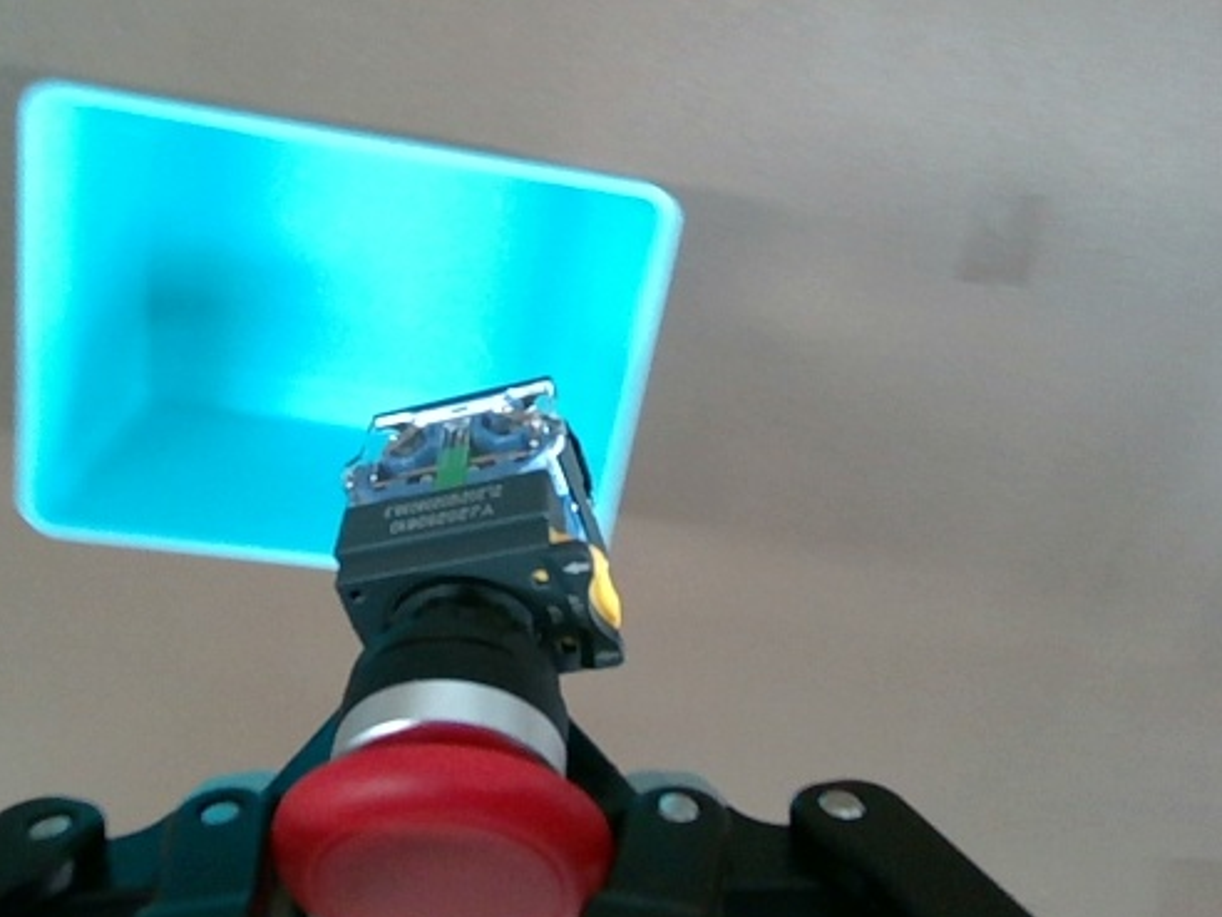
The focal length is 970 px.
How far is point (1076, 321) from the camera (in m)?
0.312
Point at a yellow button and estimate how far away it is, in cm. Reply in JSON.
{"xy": [604, 602], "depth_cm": 13.7}
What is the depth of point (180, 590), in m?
0.322
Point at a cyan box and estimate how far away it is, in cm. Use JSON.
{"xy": [247, 282], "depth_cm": 28.7}
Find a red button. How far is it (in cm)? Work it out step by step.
Pixel: (428, 841)
Endpoints: (274, 841), (609, 841)
Apparent size = 609 - 274 = 335 px
Actual size ~ 3.6 cm
Depth = focal length * actual size / apparent size = 970 * 3.6 / 335 = 10.4 cm
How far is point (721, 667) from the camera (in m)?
0.349
